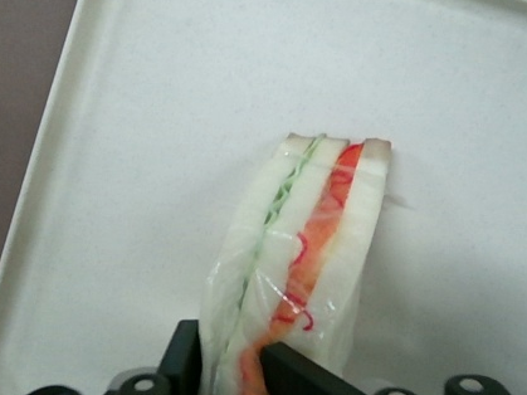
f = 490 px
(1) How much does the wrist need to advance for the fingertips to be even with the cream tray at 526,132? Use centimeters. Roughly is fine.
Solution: I'd say 5 cm.
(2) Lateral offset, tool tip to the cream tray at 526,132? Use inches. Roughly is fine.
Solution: Something like 5 in to the right.
